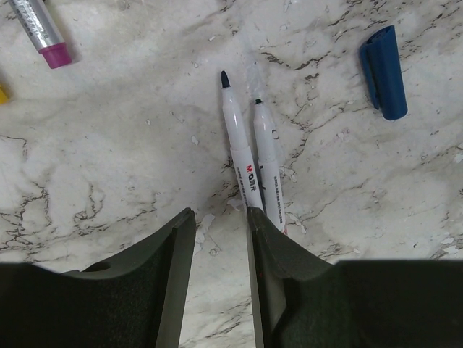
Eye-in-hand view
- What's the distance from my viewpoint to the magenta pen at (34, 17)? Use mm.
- 102 millimetres
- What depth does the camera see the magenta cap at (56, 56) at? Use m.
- 0.110 metres
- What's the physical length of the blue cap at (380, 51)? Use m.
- 0.041 metres
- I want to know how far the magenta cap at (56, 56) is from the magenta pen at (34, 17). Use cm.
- 1.3 centimetres
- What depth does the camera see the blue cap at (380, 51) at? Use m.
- 0.121 metres
